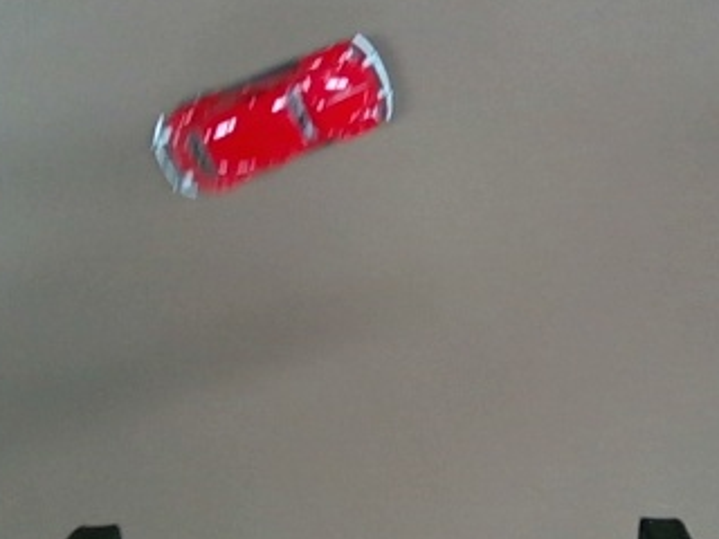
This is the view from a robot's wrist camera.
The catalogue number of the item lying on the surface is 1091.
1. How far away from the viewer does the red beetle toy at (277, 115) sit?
about 41.7 centimetres
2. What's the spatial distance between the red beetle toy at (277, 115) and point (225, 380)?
about 15.9 centimetres
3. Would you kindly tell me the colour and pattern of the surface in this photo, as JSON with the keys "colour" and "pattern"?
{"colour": "greyish brown", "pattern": "plain"}
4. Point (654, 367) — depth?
about 49.3 centimetres
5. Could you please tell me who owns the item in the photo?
Sorry, the photo can't show that.
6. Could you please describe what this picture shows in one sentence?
A shiny red toy car with silver bumpers lies on a plain greyish-brown surface, seen from above, with two dark gripper tips at the bottom edge.
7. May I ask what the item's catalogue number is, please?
It is 1091.
